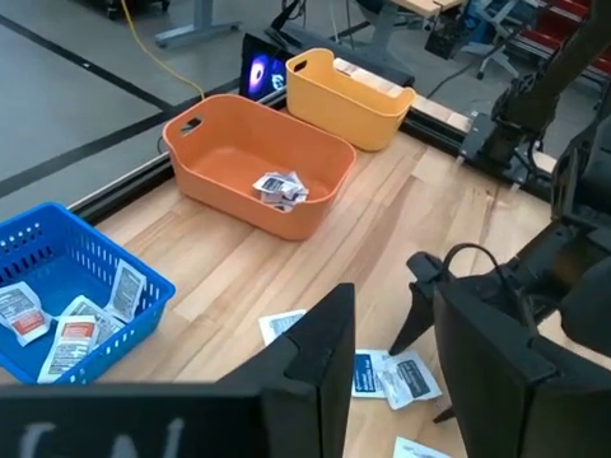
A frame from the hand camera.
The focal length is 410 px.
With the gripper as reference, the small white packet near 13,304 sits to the left.
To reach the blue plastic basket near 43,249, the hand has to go left.
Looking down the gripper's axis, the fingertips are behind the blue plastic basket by 0.25 m.
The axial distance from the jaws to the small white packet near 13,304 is 0.20 m.
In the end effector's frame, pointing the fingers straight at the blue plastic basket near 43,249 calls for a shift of 0.30 m left and 0.09 m down.
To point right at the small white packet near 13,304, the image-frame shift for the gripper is down.
